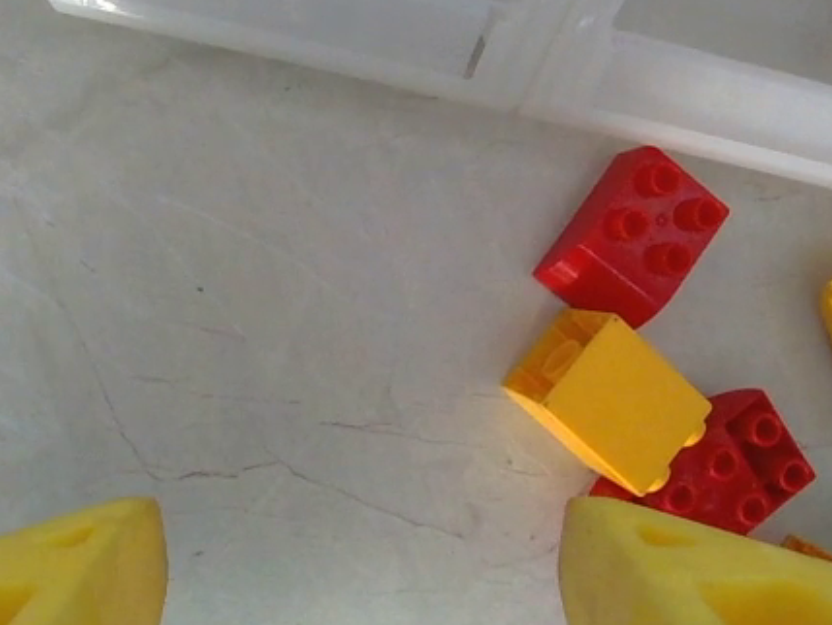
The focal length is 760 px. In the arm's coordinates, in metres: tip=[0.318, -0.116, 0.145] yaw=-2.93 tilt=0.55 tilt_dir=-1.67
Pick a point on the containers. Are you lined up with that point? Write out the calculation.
Containers: at (332, 6)
Spot straight below the gripper: (279, 403)
Gap right in the picture: about 0.009 m
Gap up in the picture: about 0.099 m
Picture right, in the arm's axes = (cos(yaw), sin(yaw)) = (cos(-2.93), sin(-2.93)) = (-0.978, -0.210)
Picture up, in the arm's axes = (-sin(yaw), cos(yaw)) = (0.210, -0.978)
Move = gap right * picture right + gap up * picture up = 0.009 * (-0.978, -0.210) + 0.099 * (0.210, -0.978) = (0.012, -0.099) m
New position = tip + move = (0.318, -0.116) + (0.012, -0.099) = (0.330, -0.215) m
Length of the move = sqrt(0.012^2 + (-0.099)^2) = 0.100 m
Lined up (within 0.02 m)? 0.100 >= 0.02, so no
